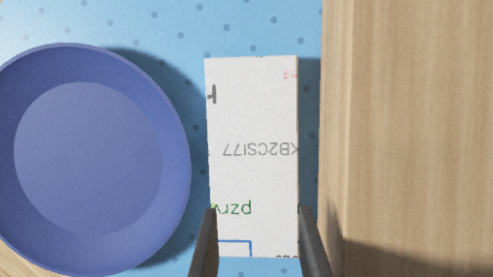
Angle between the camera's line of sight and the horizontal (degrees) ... 80 degrees
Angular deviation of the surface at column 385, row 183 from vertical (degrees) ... 90 degrees
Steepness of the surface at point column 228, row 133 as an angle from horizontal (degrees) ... 0 degrees
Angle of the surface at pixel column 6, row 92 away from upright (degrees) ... 55 degrees
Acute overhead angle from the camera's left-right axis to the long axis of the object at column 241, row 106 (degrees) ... 88 degrees
